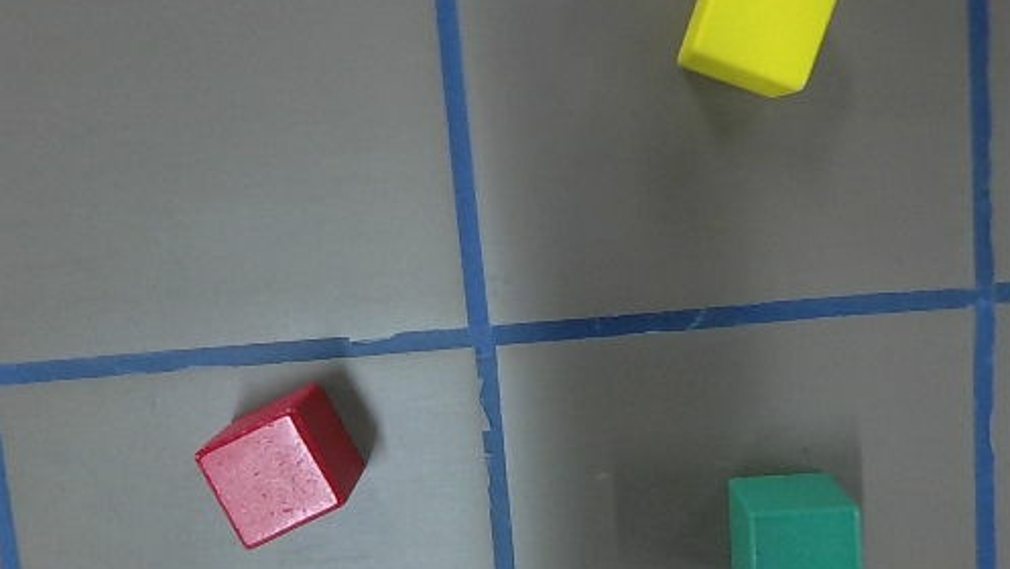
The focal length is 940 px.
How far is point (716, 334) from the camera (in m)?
0.42
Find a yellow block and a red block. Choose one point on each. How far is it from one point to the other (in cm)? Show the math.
Yellow block: at (763, 11), depth: about 35.2 cm
Red block: at (283, 464), depth: about 37.6 cm
Gap in the image plane: about 25.5 cm
Depth gap = 37.6 - 35.2 = 2.4 cm
Straight-line distance = sqrt(gap in the image plane^2 + depth gap^2) = sqrt(25.5^2 + 2.4^2) = 25.6 cm
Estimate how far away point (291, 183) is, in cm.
40.6
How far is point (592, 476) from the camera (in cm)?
43.4
